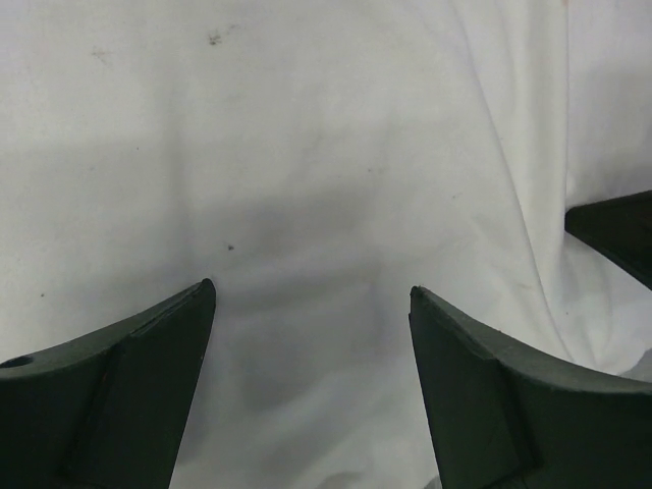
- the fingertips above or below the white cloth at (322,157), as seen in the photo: below
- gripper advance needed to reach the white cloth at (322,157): 5.8 cm
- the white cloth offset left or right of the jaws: 0.4 cm to the right
